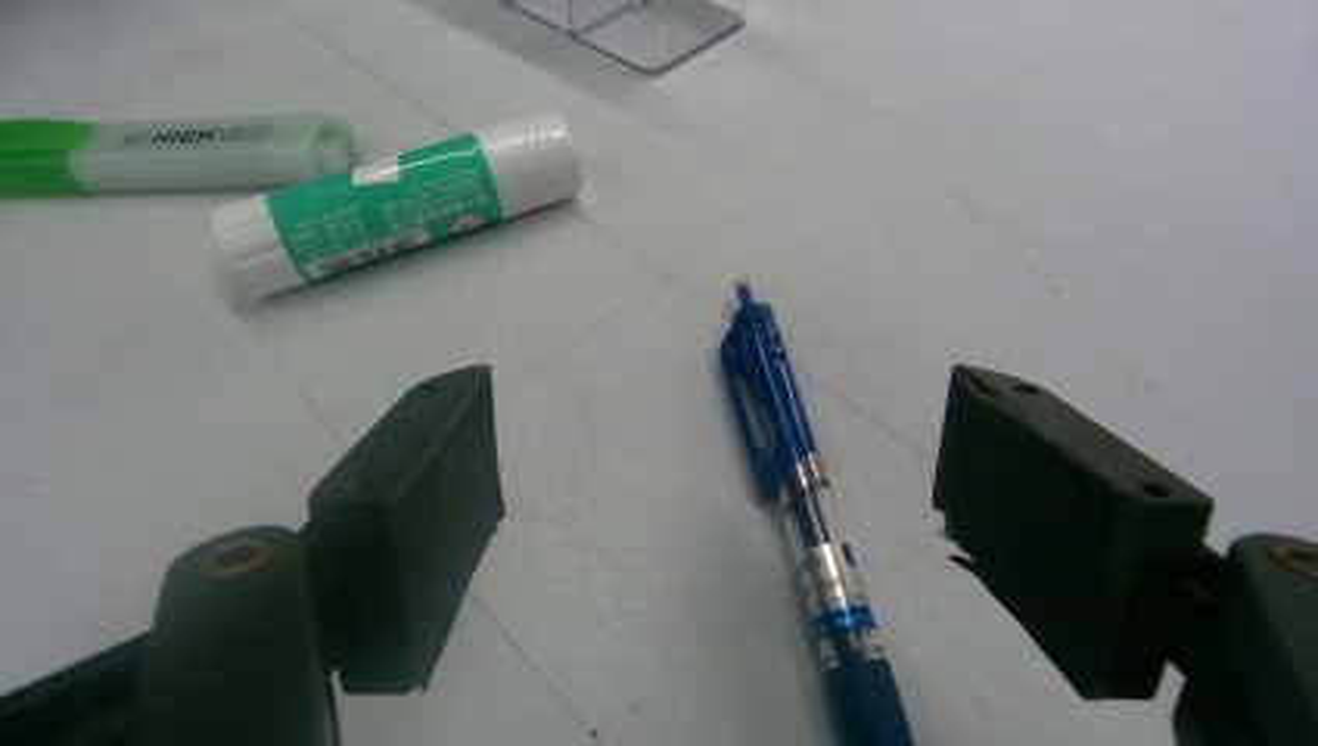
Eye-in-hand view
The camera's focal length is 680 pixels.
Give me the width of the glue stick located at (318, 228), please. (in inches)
0.9
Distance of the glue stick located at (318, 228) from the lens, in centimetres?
17.3
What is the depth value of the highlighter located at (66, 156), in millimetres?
203
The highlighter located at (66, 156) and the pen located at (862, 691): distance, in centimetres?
26.1
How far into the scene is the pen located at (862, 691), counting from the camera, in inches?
4.6
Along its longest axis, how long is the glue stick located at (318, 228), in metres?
0.092
